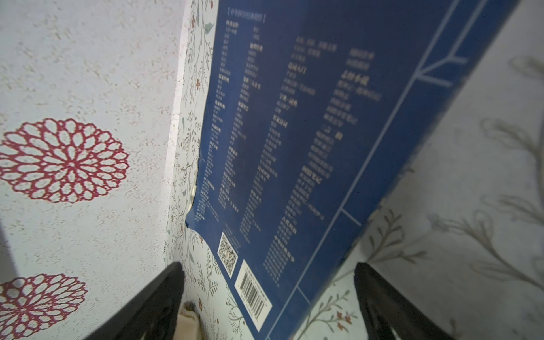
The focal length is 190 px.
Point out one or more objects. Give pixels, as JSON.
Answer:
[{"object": "blue book", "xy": [308, 132]}]

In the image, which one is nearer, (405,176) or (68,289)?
(405,176)

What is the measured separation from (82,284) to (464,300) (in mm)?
738

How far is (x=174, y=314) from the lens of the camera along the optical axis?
0.085 meters

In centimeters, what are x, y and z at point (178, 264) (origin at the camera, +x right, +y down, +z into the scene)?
(-4.5, 4.5, 9.4)

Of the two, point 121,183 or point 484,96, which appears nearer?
point 484,96

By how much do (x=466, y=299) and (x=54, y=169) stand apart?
541 mm

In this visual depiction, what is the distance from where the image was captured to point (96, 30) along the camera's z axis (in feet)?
0.945

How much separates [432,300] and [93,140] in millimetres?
495

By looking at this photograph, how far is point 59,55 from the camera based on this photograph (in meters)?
0.281

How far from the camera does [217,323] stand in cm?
26.4

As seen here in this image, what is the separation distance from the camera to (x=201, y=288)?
1.013 feet

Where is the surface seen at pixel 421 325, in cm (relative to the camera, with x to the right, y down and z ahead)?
(4.9, 4.8, 6.1)

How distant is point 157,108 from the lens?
38.7 cm

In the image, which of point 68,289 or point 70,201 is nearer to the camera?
point 70,201

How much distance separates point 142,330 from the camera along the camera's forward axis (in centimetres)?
6.5

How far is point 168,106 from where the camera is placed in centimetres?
39.6

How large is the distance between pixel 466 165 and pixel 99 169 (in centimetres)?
52.3
